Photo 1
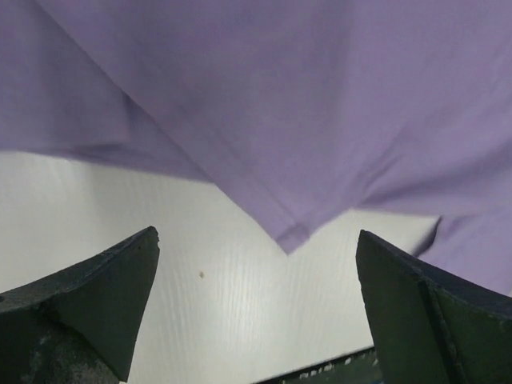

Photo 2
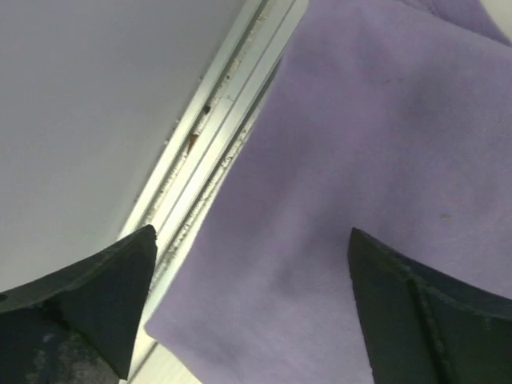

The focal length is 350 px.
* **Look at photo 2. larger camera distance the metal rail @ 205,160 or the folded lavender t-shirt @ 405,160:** The metal rail.
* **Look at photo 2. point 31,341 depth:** 6.4 cm.
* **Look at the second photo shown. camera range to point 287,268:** 18.8 cm.
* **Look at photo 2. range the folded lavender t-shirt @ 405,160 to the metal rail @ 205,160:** 11.3 cm.
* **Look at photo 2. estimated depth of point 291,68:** 17.4 cm.
